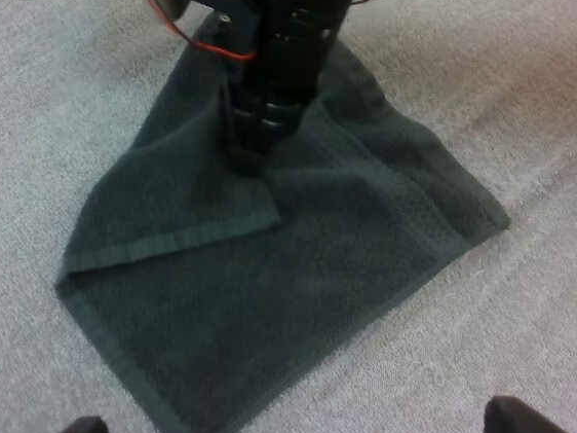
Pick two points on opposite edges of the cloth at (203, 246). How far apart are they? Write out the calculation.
Real span ≈ 27.4 cm
Opposite edges: (87, 335), (389, 106)
Apparent span = √((389 − 87)² + (335 − 106)²) = 379 px
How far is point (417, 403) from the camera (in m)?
0.382
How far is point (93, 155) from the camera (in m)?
0.450
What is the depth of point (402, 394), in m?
0.382
